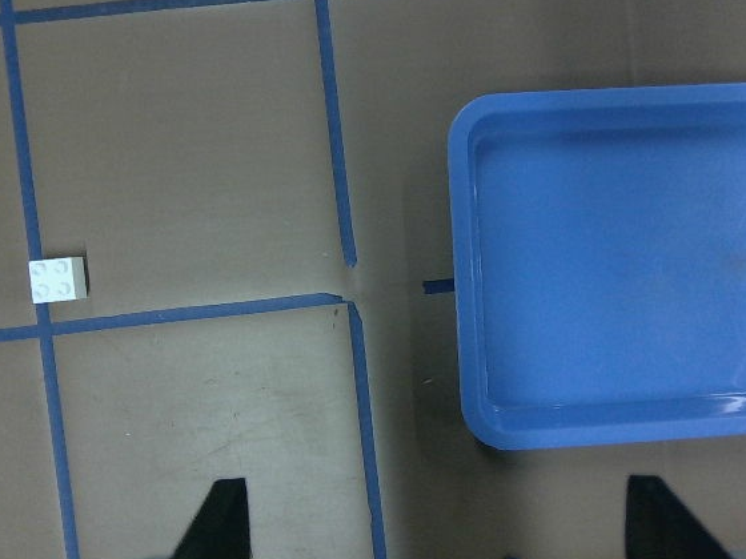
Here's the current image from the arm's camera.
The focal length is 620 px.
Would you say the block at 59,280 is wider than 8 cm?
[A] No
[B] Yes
[A]
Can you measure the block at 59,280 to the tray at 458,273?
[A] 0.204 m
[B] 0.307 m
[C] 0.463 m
[B]
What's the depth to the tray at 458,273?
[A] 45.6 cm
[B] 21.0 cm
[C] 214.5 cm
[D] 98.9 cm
[A]
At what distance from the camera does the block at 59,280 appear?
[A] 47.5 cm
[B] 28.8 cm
[A]
